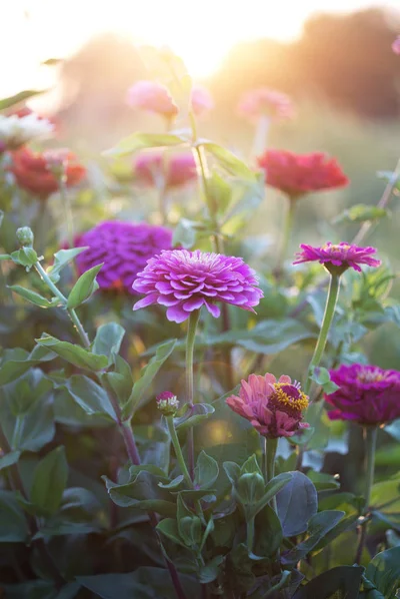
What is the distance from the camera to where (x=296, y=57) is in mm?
5754

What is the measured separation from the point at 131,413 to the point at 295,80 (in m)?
5.57

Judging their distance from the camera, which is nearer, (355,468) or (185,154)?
(355,468)

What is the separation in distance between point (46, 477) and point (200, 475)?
230 millimetres

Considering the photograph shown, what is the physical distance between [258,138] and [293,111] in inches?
3.6

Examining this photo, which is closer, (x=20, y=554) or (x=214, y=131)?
(x=20, y=554)

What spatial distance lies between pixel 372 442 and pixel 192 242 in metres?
0.27

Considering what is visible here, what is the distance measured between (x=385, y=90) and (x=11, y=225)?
578 cm

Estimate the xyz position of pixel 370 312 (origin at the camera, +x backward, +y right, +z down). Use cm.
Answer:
(-68, 19, 1)

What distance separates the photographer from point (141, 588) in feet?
1.91

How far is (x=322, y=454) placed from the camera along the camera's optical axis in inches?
27.8

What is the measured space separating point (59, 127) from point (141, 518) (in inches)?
26.6

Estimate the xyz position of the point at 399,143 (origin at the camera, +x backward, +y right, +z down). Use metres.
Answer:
(-2.86, 0.94, -0.74)

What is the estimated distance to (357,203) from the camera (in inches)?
89.8

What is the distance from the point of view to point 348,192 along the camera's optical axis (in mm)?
2336

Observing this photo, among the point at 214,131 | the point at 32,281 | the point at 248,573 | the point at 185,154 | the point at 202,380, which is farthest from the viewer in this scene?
the point at 214,131

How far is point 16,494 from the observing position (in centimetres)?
62

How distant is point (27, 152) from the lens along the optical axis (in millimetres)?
920

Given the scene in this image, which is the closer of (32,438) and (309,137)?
(32,438)

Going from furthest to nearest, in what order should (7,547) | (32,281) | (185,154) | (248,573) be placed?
(185,154), (7,547), (32,281), (248,573)

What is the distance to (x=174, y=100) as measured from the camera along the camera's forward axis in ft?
2.04

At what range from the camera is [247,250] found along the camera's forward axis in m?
0.97

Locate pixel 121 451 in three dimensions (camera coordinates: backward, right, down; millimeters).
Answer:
(-807, -104, 202)
